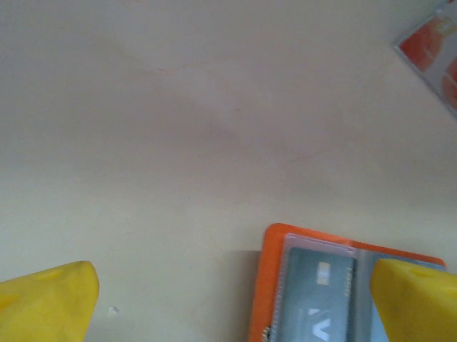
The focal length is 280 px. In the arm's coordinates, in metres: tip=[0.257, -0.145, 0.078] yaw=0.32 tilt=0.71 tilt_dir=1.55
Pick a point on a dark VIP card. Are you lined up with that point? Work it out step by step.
Dark VIP card: pixel (316, 293)
Going straight down, the gripper lands at: (201, 257)
Error right in the picture ~ 0.054 m
Error up in the picture ~ -0.018 m
Picture right, in the arm's axes = (cos(yaw), sin(yaw)) = (cos(0.32), sin(0.32)) = (0.949, 0.315)
Picture up, in the arm's axes = (-sin(yaw), cos(yaw)) = (-0.315, 0.949)
Move = error right * picture right + error up * picture up = 0.054 * (0.949, 0.315) + (-0.018) * (-0.315, 0.949) = (0.057, 0.000) m
New position = tip + move = (0.257, -0.145) + (0.057, 0.000) = (0.314, -0.145) m
Distance to move = sqrt(0.057**2 + 0.000**2) = 0.057 m
Lined up (within 0.02 m)? 0.057 >= 0.02, so no
